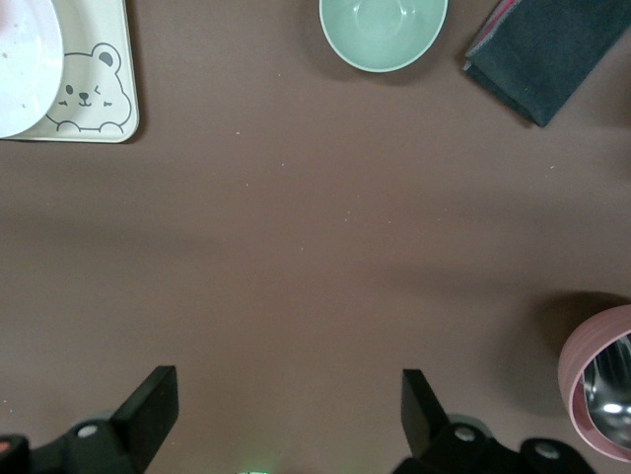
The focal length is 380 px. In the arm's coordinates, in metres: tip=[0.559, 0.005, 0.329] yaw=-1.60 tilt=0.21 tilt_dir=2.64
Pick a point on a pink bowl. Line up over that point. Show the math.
Pink bowl: pixel (609, 325)
Spot straight below the gripper: (331, 207)
Offset right in the picture: about 0.317 m
Offset up in the picture: about -0.117 m
Picture right, in the arm's axes = (cos(yaw), sin(yaw)) = (cos(-1.60), sin(-1.60)) = (-0.029, -1.000)
Picture up, in the arm's axes = (-sin(yaw), cos(yaw)) = (1.000, -0.029)
Move = offset right * picture right + offset up * picture up = 0.317 * (-0.029, -1.000) + (-0.117) * (1.000, -0.029) = (-0.126, -0.314) m
Goal = tip + move = (0.559, 0.005) + (-0.126, -0.314) = (0.433, -0.309) m
Length of the move = sqrt((-0.126)^2 + (-0.314)^2) = 0.338 m
Already lined up (within 0.02 m)? 0.338 >= 0.02, so no
